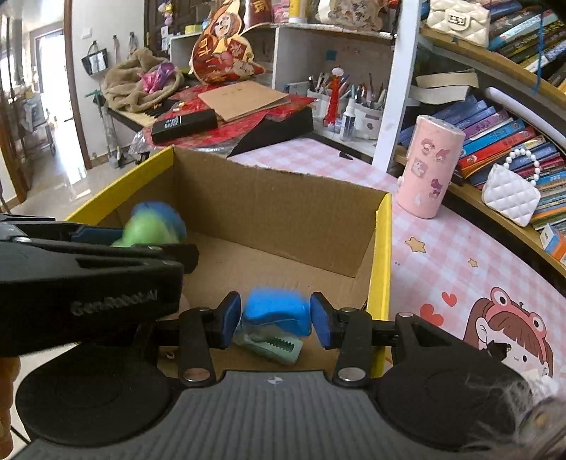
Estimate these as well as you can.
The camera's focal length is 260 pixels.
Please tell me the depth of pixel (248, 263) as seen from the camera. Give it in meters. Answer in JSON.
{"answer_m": 0.309}
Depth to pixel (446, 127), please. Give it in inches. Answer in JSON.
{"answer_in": 12.5}
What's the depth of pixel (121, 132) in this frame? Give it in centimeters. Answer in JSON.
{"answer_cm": 207.6}
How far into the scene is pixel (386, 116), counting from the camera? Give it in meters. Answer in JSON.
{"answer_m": 0.473}
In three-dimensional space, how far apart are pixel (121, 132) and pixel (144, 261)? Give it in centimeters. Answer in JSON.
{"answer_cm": 262.8}
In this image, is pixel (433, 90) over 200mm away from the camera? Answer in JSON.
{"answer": true}
